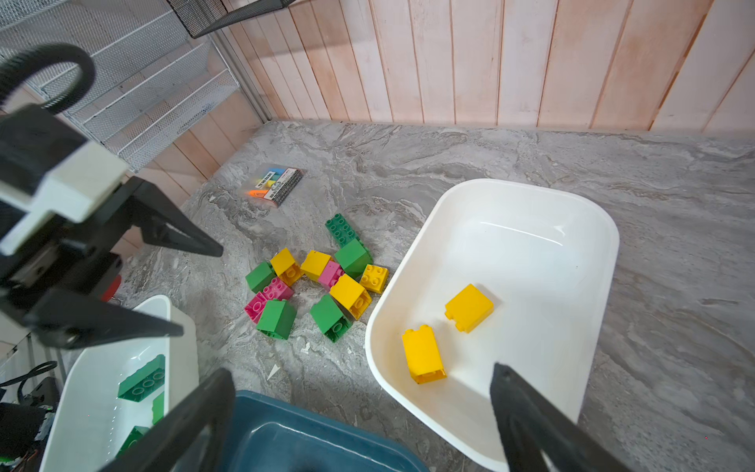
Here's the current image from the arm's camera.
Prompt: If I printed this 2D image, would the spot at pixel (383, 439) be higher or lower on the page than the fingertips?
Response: Lower

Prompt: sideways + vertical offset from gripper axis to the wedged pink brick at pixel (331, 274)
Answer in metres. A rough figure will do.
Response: 0.03 metres to the left, then 0.12 metres down

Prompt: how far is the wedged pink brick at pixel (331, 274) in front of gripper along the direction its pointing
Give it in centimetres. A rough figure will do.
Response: Approx. 23 centimetres

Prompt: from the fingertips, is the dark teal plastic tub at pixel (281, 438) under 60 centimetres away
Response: Yes

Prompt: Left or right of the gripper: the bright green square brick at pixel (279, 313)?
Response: Left

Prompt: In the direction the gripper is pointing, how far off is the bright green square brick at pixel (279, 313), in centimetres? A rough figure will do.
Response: Approx. 20 centimetres

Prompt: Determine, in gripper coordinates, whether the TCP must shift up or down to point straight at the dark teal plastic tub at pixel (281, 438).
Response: Down

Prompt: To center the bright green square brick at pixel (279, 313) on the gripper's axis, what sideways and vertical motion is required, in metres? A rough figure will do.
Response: 0.10 metres to the left, then 0.16 metres down

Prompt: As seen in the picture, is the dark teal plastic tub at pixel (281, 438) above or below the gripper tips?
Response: Below

